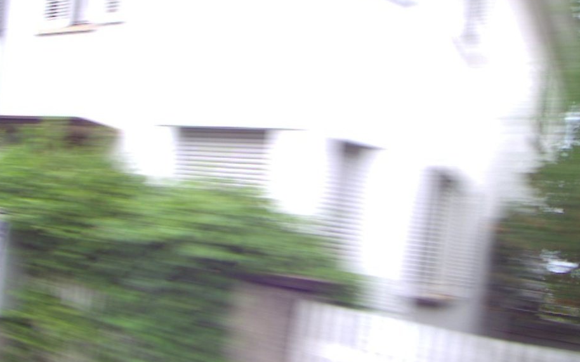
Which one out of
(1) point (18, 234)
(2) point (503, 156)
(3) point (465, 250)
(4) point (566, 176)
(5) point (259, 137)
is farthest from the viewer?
(2) point (503, 156)

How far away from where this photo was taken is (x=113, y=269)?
5088 mm

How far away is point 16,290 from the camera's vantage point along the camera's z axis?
581 centimetres

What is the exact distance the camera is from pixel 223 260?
4565 millimetres

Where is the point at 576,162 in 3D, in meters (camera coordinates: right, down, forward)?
(1.55, -0.09, 3.47)

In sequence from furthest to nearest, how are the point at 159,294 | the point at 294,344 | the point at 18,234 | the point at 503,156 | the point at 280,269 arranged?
the point at 503,156
the point at 18,234
the point at 159,294
the point at 280,269
the point at 294,344

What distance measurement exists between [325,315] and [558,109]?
78.8 inches

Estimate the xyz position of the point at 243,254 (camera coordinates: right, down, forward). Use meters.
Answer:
(-0.35, 0.52, 4.58)

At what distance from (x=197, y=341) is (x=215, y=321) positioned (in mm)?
304

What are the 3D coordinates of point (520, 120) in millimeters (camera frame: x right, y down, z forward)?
(1299, -320, 3648)

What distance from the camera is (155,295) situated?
15.9 ft

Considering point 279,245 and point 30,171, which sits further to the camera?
point 30,171

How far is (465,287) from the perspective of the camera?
8.80m

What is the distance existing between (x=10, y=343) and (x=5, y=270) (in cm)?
68

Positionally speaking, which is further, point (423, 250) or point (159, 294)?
point (423, 250)

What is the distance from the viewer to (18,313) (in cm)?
571

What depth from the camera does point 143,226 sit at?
511cm

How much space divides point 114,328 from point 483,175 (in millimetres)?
6225

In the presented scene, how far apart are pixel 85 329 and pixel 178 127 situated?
270cm

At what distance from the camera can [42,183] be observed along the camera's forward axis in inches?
226

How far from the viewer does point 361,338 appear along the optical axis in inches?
163

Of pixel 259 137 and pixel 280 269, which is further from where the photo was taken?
pixel 259 137

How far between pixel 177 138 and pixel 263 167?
1.23m
